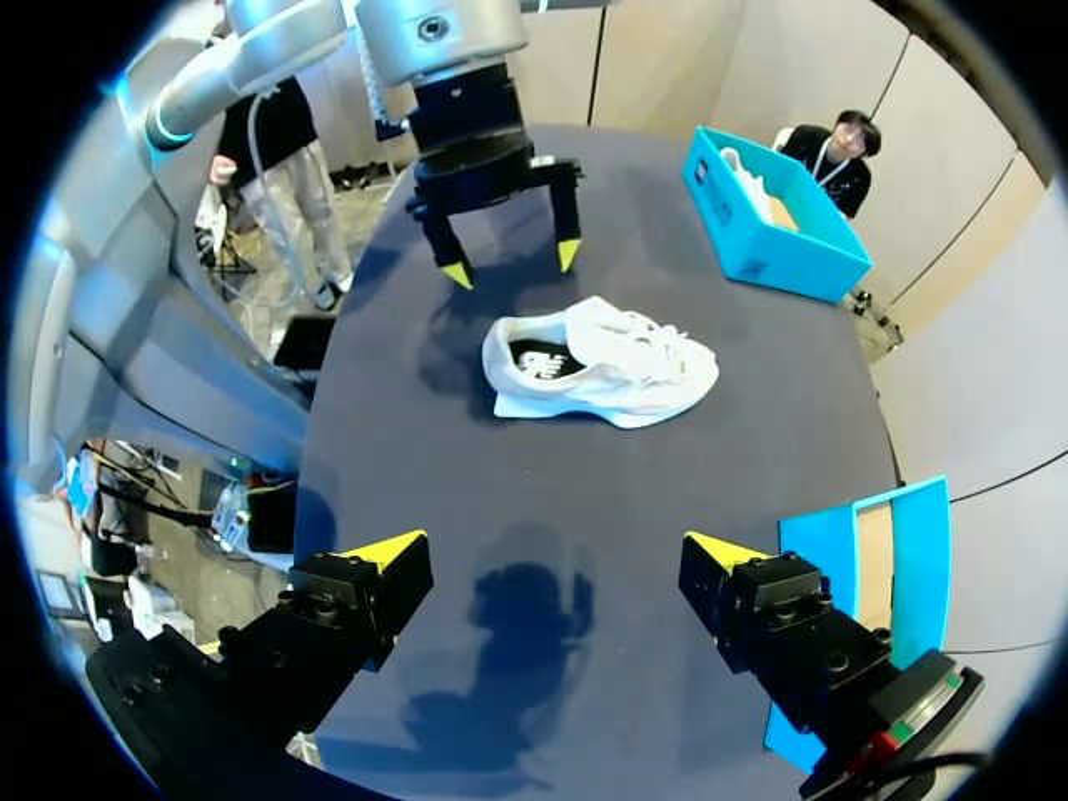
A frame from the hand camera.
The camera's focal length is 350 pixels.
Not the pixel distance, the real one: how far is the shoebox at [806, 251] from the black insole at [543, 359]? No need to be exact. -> ~49 centimetres
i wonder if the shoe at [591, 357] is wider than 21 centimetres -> no
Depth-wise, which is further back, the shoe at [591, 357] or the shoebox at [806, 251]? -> the shoebox
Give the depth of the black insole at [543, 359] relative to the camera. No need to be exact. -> ~40 centimetres
